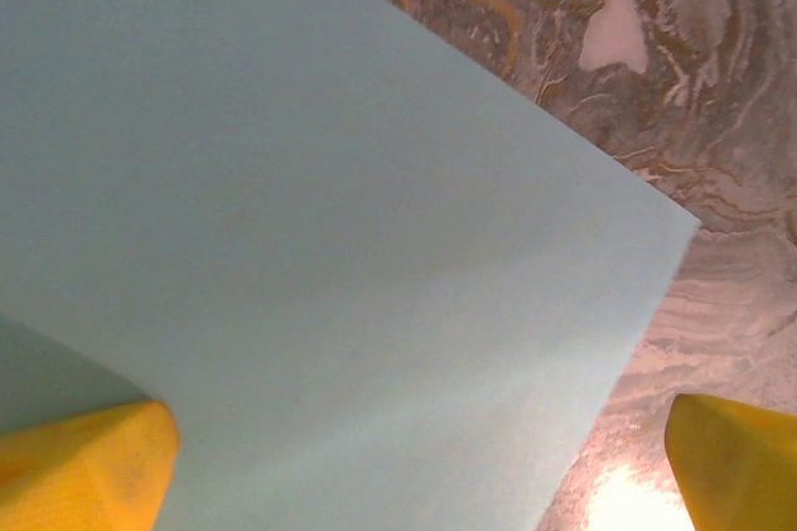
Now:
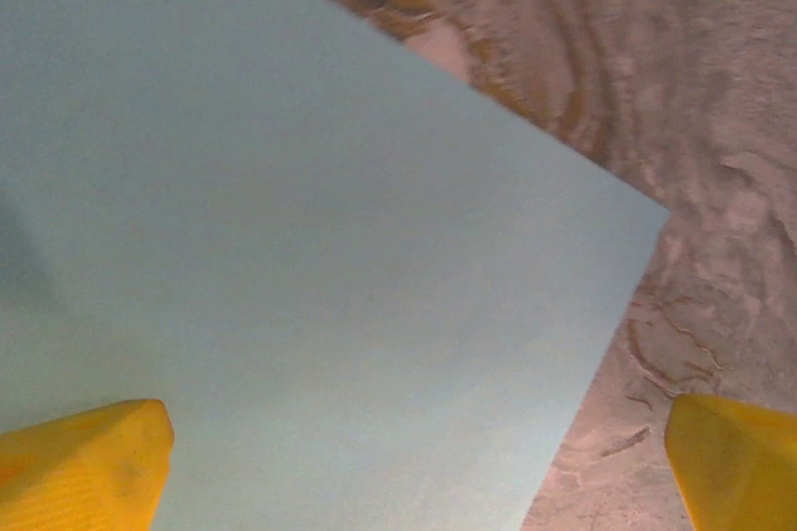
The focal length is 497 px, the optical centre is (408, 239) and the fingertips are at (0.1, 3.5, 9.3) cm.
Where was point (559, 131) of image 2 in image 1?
[719, 59]
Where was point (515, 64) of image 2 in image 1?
[678, 8]
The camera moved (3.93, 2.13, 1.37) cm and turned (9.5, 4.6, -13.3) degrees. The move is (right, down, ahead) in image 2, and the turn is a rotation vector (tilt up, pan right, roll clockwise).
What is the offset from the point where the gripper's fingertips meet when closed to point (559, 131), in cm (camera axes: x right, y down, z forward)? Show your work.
Match in image 1: (719, 59)
Lens distortion: small
Corrected for the turn = (719, 59) rotated by (-9.5, -4.6, 13.3) degrees = (678, 218)
Parallax in x = 678 − 559 = 119 px
Pixels from centre = 678 − 408 = 270 px
Depth = (focal length × move right − pixels from centre × move ahead) ÷ parallax = (497 × 3.93 − 270 × 1.37) ÷ 119 = (1953.21 − 369.9) ÷ 119 = 1583.31 ÷ 119 = 13.3 cm
Right of the camera = (x − centre x) × depth ÷ focal length = (559 − 408) × 13.3 ÷ 497 = 4.0 cm
Down from the camera = (y − centre y) × depth ÷ focal length = (131 − 239) × 13.3 ÷ 497 = -2.9 cm
Offset = (right, down, depth) − fingertips = (4.0, -2.9, 13.3) − (0.1, 3.5, 9.3) = (3.9, -6.4, 4.0) cm
Between the fingers? no
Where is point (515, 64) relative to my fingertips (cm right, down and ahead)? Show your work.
Match in image 1: (678, 8)
Lens distortion: small
Corrected for the turn = (678, 8) rotated by (-9.5, -4.6, 13.3) degrees = (649, 165)
Parallax in x = 649 − 515 = 134 px
Pixels from centre = 649 − 408 = 241 px
Depth = (focal length × move right − pixels from centre × move ahead) ÷ parallax = (497 × 3.93 − 241 × 1.37) ÷ 134 = (1953.21 − 330.17) ÷ 134 = 1623.04 ÷ 134 = 12.1 cm
Right of the camera = (x − centre x) × depth ÷ focal length = (515 − 408) × 12.1 ÷ 497 = 2.6 cm
Down from the camera = (y − centre y) × depth ÷ focal length = (64 − 239) × 12.1 ÷ 497 = -4.3 cm
Offset = (right, down, depth) − fingertips = (2.6, -4.3, 12.1) − (0.1, 3.5, 9.3) = (2.5, -7.8, 2.8) cm
Between the fingers? no
